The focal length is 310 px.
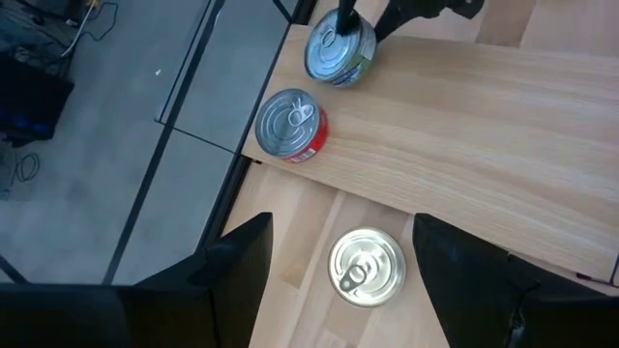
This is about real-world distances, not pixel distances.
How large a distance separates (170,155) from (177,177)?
13.7 cm

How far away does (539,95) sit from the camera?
0.304 meters

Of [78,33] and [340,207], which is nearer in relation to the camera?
[340,207]

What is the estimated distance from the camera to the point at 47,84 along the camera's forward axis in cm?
203.2

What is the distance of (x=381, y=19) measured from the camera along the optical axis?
335 millimetres

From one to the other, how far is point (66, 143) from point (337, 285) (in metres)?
2.375

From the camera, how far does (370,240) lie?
13.39 inches

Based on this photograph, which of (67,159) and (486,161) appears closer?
(486,161)

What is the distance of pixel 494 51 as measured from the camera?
32.8cm

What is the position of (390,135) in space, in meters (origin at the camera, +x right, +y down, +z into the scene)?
(0.089, -0.047, 0.355)

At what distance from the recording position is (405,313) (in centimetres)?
34.9

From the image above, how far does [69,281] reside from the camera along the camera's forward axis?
175.5cm

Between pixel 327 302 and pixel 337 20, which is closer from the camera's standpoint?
pixel 337 20

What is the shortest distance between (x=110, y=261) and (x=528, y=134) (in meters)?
1.938

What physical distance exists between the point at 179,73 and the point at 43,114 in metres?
1.087

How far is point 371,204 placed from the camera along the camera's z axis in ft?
1.271

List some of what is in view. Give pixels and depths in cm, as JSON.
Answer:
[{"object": "silver-topped tin", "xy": [367, 266], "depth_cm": 33.6}, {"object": "red-labelled tin", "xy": [291, 127], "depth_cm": 36.8}]

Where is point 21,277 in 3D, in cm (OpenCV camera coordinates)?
(-179.7, 62.5, 192.3)
